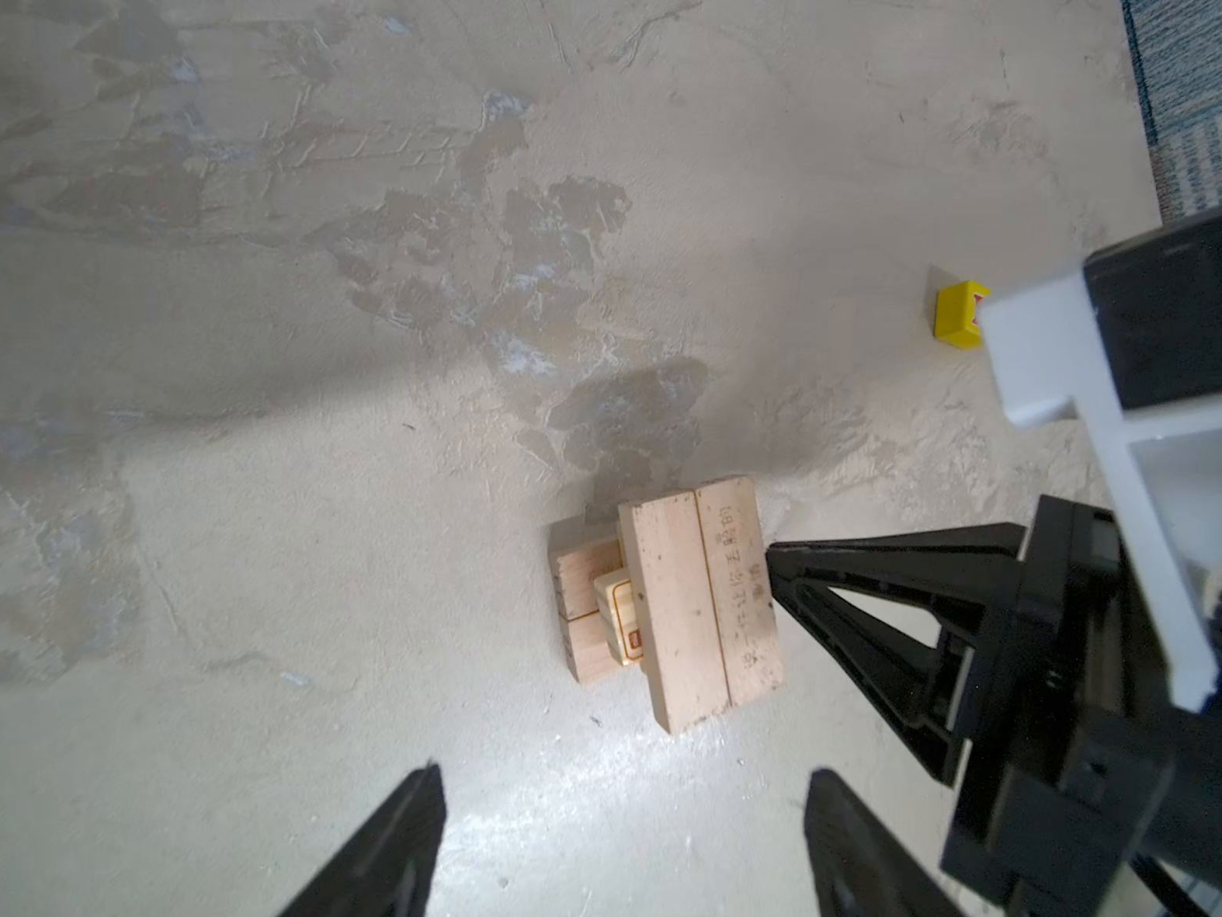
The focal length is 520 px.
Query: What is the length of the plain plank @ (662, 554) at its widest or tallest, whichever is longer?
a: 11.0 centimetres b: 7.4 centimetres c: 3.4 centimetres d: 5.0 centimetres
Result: b: 7.4 centimetres
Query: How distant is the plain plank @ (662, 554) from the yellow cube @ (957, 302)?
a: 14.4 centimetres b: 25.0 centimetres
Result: b: 25.0 centimetres
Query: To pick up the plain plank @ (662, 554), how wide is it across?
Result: 2.7 centimetres
